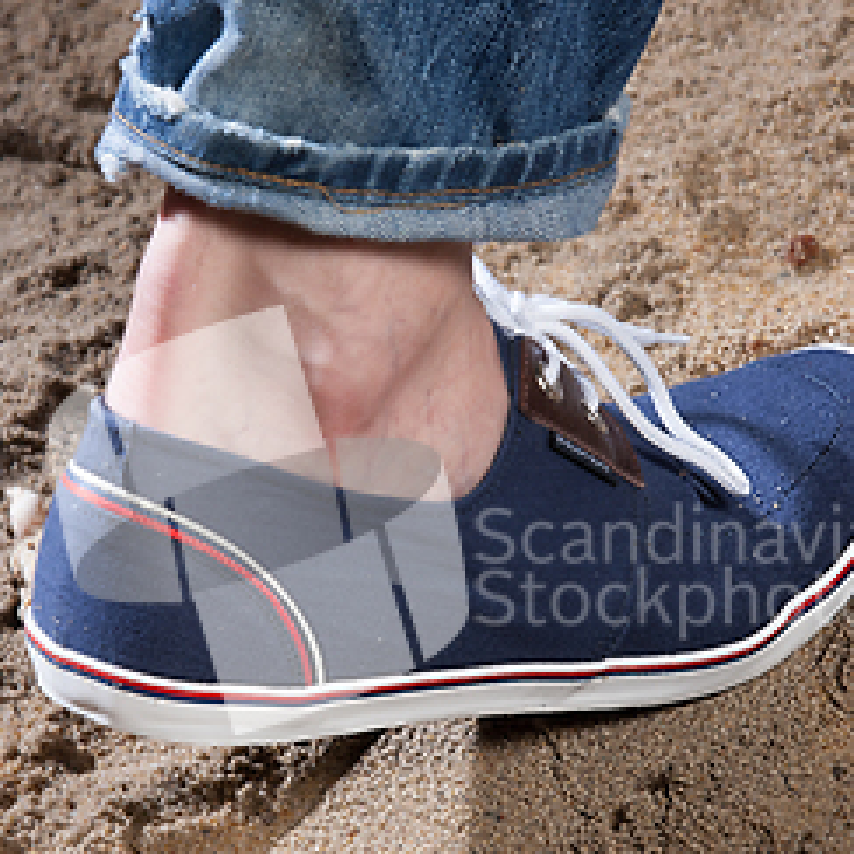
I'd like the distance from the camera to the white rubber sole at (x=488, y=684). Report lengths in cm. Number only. 60.6
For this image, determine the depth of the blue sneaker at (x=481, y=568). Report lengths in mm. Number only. 586
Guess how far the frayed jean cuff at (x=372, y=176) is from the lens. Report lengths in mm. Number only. 482
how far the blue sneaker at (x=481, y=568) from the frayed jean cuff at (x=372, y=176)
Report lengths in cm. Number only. 15.2
